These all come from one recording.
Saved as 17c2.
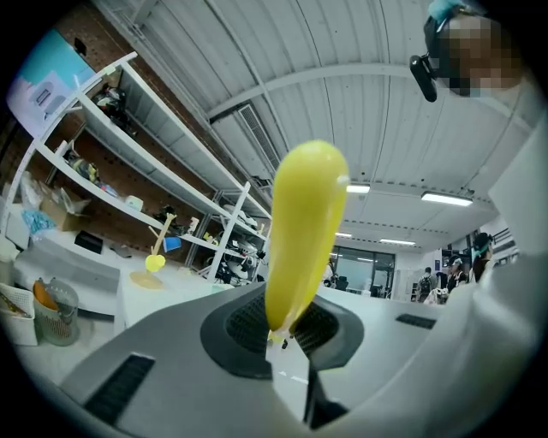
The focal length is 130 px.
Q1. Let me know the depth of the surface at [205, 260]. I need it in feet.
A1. It's 5.5 ft away.

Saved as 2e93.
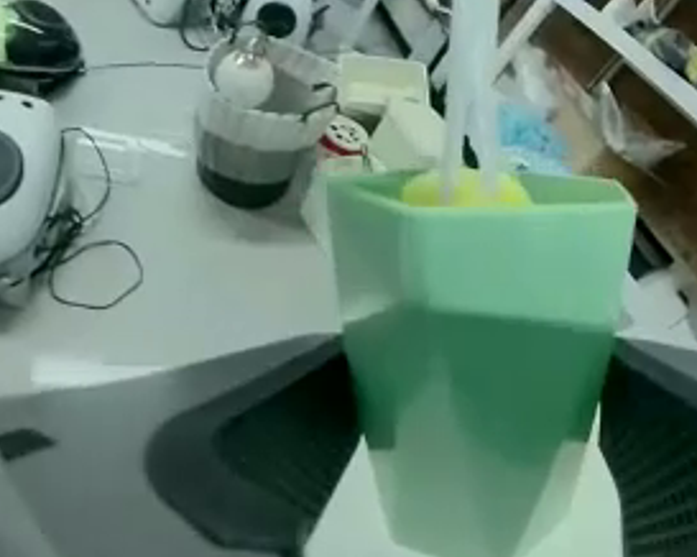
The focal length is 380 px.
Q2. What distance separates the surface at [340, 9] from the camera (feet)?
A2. It's about 7.8 ft away.

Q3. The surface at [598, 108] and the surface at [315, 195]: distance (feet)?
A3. Roughly 2.9 ft in a straight line.

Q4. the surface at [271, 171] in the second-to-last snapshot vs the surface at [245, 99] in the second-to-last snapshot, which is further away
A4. The surface at [271, 171] in the second-to-last snapshot is farther.

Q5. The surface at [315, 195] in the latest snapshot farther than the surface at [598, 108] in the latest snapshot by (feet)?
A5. 1.1 ft farther.

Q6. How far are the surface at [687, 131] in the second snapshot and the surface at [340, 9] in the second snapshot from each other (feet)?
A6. Approximately 7.9 ft.

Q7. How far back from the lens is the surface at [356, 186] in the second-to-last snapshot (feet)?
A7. Depth: 6.3 ft.

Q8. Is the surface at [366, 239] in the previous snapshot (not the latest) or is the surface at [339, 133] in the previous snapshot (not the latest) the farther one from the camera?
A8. The surface at [366, 239] in the previous snapshot (not the latest) is further.

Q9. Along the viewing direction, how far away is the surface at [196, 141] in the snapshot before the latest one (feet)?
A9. It's 3.5 ft away.

